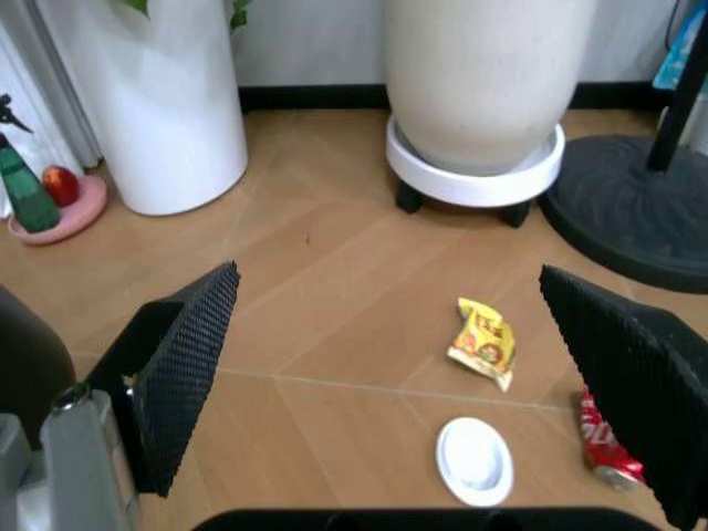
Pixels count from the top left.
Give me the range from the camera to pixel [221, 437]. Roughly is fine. ~52 cm
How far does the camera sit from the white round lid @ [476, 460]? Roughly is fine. ~46 cm
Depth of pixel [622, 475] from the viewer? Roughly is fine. ~42 cm
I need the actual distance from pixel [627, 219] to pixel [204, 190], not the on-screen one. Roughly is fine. ~92 cm
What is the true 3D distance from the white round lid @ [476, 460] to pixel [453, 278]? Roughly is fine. ~29 cm
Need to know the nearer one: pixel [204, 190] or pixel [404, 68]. pixel [404, 68]
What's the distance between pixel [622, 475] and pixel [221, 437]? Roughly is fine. ~52 cm
